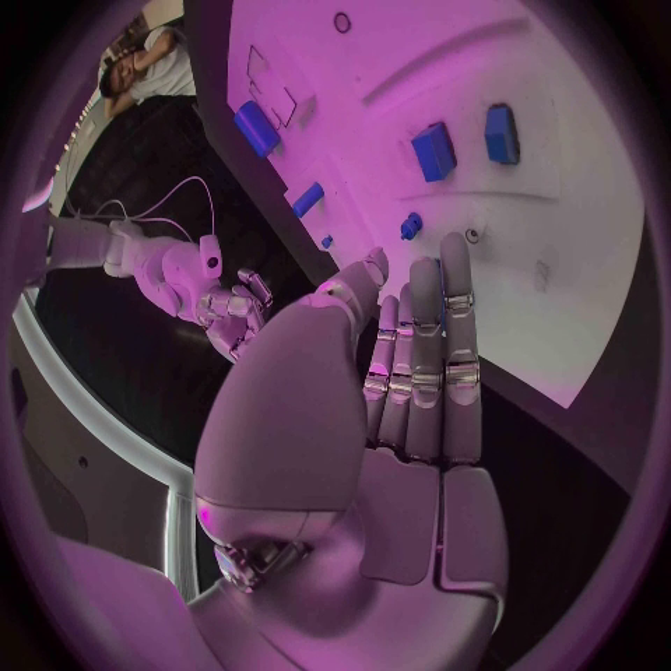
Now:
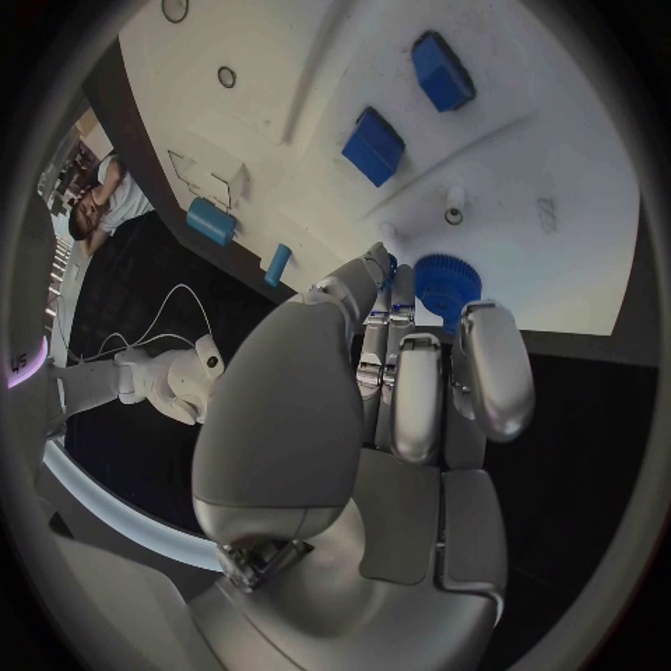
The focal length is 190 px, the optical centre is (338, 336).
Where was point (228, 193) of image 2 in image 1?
[291, 112]
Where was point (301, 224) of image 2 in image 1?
[342, 175]
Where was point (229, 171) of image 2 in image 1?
[301, 94]
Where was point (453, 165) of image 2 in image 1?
[486, 200]
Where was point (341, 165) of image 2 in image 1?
[403, 149]
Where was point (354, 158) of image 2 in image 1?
[418, 150]
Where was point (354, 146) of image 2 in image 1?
[422, 142]
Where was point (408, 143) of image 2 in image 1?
[460, 165]
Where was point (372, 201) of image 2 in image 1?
[414, 191]
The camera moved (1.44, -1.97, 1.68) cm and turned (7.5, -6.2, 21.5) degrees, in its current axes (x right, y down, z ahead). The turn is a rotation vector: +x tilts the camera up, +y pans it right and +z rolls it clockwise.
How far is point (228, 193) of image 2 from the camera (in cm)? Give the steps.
In image 1: (291, 112)
Lens distortion: too large to triangulate
Estimated depth ≈ 12.5 cm
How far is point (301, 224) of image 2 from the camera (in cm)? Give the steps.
In image 1: (342, 175)
Lens distortion: too large to triangulate
Estimated depth ≈ 16.8 cm
